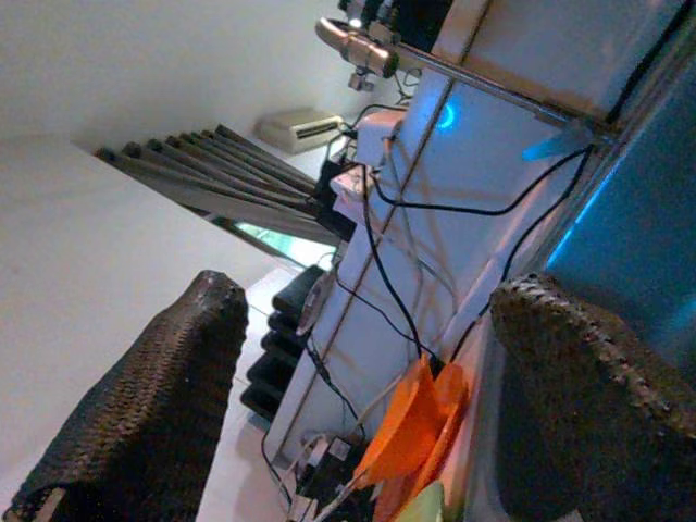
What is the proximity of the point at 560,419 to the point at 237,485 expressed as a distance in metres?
1.092

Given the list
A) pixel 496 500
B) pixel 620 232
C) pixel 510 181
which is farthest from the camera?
pixel 510 181

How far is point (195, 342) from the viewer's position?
74mm

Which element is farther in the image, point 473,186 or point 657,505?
point 473,186

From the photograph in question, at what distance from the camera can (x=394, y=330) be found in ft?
2.415

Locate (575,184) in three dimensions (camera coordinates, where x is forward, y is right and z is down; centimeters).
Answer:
(51.5, 27.8, -8.5)

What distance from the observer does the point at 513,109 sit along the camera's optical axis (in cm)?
52.8

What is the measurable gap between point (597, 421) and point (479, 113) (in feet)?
1.758

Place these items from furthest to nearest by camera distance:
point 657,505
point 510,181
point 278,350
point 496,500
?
point 278,350, point 510,181, point 496,500, point 657,505

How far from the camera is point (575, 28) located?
1.570 feet

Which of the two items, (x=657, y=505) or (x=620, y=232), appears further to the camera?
(x=620, y=232)

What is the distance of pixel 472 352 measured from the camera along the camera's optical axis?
61.9 centimetres

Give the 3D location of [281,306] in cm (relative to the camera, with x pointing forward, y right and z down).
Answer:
(92.1, -13.4, 10.8)

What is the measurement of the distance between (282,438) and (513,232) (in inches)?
29.45

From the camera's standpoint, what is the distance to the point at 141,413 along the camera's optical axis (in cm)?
6.0

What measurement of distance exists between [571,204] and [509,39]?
20.7cm

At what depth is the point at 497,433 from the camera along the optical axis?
405mm

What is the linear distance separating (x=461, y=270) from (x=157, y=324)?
598mm

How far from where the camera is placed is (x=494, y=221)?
589 mm

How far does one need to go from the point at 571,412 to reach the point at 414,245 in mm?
589

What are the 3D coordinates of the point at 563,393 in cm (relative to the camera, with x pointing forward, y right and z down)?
(7.8, 4.0, 2.5)

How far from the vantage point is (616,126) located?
0.483 metres
